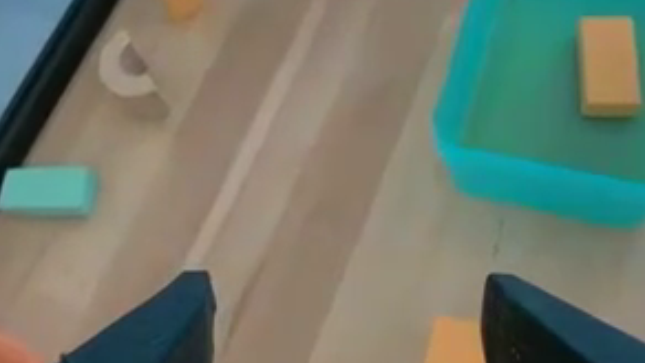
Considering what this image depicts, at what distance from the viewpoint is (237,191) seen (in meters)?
0.448

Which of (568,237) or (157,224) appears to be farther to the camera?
(157,224)

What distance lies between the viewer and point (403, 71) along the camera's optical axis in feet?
1.544

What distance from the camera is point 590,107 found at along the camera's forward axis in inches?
16.78

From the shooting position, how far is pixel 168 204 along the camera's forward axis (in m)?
0.451

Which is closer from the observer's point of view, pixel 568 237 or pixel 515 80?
pixel 568 237

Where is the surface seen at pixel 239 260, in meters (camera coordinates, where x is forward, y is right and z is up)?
(0.425, -0.050, -0.047)

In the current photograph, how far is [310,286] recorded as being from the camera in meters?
0.411

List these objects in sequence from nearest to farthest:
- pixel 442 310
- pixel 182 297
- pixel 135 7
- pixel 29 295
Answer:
pixel 182 297 < pixel 442 310 < pixel 29 295 < pixel 135 7

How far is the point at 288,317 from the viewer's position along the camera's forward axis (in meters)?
0.404

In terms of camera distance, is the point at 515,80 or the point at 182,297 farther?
the point at 515,80

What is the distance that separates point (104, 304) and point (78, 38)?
0.677 ft

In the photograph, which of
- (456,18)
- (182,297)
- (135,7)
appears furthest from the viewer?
(135,7)

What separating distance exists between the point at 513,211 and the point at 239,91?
0.638 feet

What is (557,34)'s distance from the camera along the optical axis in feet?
1.531

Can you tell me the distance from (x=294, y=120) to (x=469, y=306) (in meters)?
0.162

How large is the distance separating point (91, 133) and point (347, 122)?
0.582 ft

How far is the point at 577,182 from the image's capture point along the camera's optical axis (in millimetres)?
358

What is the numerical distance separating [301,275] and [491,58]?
0.185 metres

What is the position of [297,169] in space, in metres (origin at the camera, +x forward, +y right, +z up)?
(0.448, -0.017, 0.007)

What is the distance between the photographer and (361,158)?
446 millimetres

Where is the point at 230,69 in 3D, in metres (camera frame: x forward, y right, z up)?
(0.493, -0.064, 0.077)

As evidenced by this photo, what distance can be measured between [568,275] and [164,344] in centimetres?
34.9
